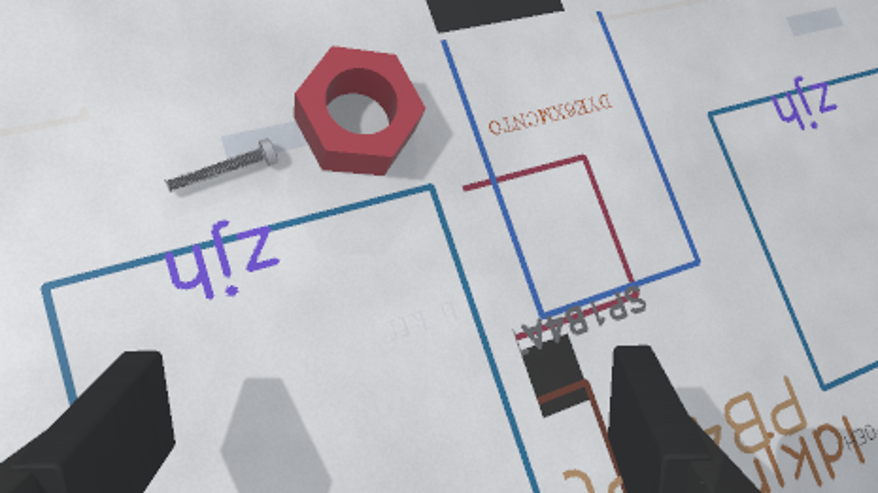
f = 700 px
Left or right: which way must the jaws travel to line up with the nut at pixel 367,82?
left
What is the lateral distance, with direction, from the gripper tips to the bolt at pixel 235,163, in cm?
5 centimetres to the left
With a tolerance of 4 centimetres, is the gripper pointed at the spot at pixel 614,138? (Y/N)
N
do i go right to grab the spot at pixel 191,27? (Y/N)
N
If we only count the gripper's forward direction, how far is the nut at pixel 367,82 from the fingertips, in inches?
3 inches
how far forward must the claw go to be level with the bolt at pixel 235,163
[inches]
2 inches
